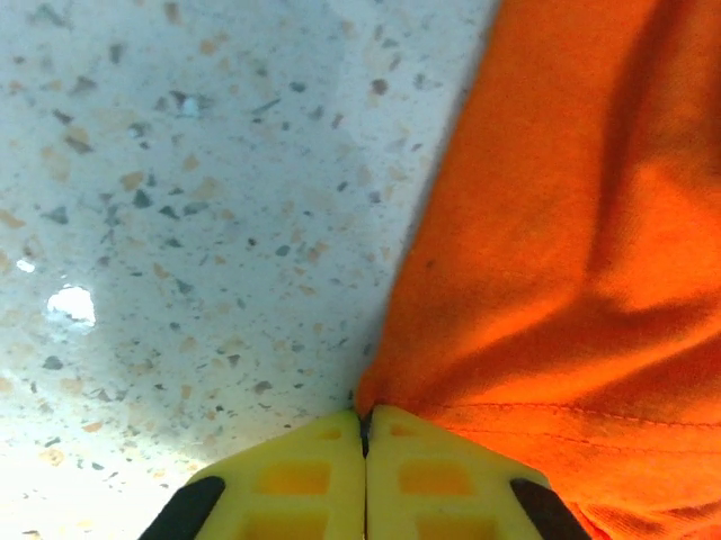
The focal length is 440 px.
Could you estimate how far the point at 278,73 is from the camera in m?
0.063

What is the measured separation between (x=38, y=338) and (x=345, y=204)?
5.4cm

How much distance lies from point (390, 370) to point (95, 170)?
0.196 ft

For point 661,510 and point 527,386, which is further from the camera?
point 661,510

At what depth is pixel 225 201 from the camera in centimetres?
6.8

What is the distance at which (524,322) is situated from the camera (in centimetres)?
8.8

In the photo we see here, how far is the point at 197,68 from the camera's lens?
60 mm

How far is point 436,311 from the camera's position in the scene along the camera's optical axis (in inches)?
3.25

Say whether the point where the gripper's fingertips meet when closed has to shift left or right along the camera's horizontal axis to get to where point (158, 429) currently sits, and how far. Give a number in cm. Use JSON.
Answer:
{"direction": "left", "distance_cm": 3.9}

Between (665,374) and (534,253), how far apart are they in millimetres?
50

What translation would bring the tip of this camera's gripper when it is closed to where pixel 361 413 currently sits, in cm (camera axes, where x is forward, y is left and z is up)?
(-0.7, 0.1, 0.6)

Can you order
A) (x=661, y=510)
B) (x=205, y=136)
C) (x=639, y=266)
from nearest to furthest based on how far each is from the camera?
(x=205, y=136), (x=639, y=266), (x=661, y=510)

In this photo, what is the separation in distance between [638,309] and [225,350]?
3.26 inches

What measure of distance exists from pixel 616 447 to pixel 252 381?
0.089 metres

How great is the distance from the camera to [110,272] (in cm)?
6.8

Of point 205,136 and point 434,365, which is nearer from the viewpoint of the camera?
point 205,136

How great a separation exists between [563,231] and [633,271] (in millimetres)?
18

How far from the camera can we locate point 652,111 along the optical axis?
0.077 metres

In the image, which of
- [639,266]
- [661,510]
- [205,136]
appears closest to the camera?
[205,136]

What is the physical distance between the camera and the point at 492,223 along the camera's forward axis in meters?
0.078

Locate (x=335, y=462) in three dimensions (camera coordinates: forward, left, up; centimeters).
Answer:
(6.7, 0.4, -3.0)

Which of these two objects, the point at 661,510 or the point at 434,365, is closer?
the point at 434,365

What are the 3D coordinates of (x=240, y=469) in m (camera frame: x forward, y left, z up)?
(0.065, 0.018, -0.030)

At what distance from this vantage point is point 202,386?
0.080 metres

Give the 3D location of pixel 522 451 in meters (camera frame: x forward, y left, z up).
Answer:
(0.100, -0.037, -0.042)

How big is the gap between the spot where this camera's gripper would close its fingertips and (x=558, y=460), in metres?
0.049

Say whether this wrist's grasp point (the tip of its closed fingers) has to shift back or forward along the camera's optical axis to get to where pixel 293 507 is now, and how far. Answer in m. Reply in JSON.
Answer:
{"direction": "back", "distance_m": 0.036}
